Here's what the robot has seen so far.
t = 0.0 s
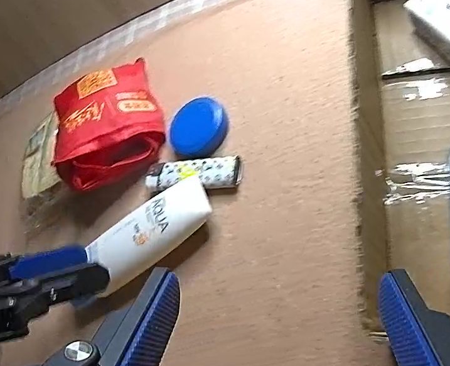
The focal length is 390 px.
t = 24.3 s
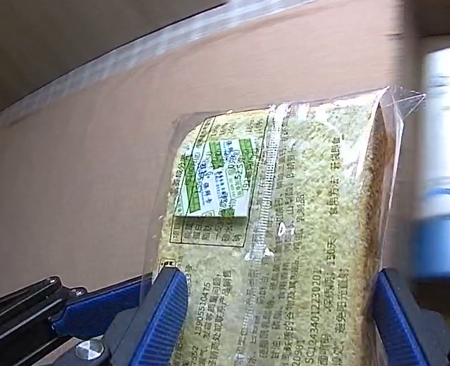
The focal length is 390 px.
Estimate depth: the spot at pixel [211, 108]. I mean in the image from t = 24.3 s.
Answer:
About 33.4 centimeters
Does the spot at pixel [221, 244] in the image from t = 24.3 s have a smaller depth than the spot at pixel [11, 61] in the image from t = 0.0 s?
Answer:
Yep
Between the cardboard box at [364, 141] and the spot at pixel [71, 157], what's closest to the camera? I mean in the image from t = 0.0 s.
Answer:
The cardboard box at [364, 141]
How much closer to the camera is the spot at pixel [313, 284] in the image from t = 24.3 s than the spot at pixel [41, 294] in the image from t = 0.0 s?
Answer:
8.9 centimeters
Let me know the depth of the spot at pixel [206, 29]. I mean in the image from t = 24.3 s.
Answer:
About 39.4 centimeters
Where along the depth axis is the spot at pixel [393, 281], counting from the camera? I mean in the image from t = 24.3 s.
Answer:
About 9.8 centimeters
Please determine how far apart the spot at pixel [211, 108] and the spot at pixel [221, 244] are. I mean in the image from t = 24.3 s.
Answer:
About 23.0 centimeters
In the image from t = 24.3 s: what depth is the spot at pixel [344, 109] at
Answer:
About 11.4 centimeters
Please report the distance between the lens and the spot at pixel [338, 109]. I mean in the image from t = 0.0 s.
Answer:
About 25.6 centimeters
